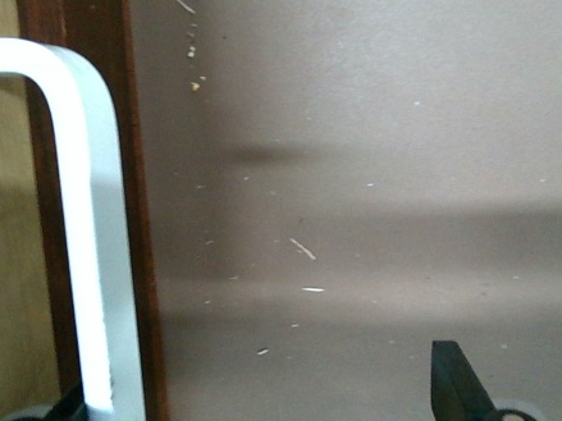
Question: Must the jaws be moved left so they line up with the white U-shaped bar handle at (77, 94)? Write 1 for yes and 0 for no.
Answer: 1

